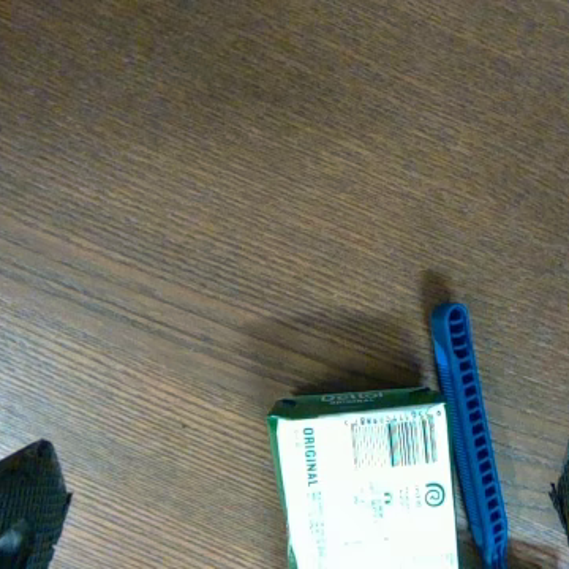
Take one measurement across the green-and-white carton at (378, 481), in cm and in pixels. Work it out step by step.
True span ≈ 5.2 cm
Edges: (279, 488), (451, 477)
Apparent span = sqrt((451 - 279)^2 + (488 - 477)^2) = 172 px
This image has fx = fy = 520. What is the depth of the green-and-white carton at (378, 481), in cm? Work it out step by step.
Distance from the camera = focal length * true span / apparent span = 520 * 5.2 / 172 = 15.7 cm
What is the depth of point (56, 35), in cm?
18.0
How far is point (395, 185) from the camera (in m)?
0.181
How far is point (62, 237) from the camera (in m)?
0.181
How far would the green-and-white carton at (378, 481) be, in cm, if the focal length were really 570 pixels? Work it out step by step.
Distance from the camera = focal length * true span / apparent span = 570 * 5.2 / 172 = 17.2 cm
